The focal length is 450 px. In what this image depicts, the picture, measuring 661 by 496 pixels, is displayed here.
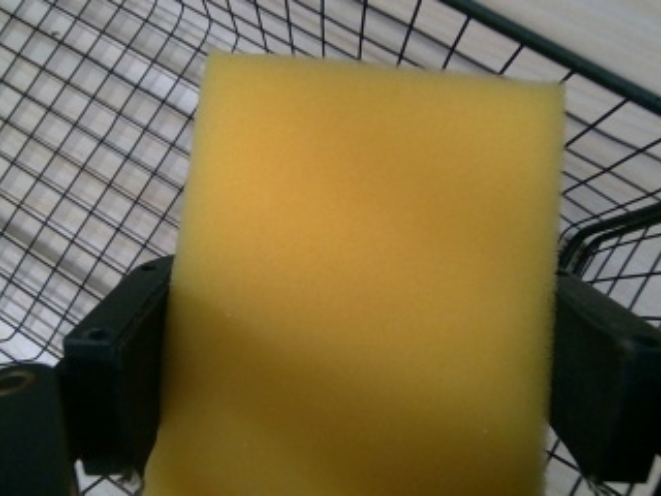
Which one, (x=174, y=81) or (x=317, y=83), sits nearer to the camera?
(x=317, y=83)

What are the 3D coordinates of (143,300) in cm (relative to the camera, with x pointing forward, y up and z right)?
(7.1, -0.9, -3.0)

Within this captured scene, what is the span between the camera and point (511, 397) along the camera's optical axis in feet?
0.233

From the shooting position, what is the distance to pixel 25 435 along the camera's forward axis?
1.93 inches

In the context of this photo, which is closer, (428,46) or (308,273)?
(308,273)

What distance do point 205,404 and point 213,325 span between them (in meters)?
0.013

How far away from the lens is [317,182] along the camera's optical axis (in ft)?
0.232

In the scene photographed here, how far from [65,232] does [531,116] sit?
0.551ft

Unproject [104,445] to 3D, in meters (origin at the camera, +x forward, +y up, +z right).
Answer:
(0.062, -0.028, -0.032)

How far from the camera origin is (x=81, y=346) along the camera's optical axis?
0.058 meters

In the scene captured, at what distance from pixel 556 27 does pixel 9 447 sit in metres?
0.214

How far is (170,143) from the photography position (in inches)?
6.81

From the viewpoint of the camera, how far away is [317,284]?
0.070m

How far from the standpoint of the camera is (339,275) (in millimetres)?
70

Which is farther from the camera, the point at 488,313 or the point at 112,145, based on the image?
the point at 112,145

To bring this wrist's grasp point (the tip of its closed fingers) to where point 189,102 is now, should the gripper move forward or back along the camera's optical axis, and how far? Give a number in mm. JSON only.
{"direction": "forward", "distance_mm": 63}

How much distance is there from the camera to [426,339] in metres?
0.070

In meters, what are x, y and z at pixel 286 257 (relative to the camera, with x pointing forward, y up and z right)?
(0.070, -0.001, -0.007)

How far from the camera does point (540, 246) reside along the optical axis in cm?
7.2

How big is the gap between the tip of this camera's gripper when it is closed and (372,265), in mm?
43

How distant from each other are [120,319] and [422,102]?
0.057 metres

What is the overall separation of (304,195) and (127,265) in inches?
4.89

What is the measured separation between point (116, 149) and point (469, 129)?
148mm

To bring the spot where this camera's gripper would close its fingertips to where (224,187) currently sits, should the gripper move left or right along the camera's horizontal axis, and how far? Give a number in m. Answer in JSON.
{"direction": "left", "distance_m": 0.018}

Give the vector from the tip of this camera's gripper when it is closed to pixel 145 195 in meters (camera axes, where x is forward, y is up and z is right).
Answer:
(0.059, 0.027, -0.074)
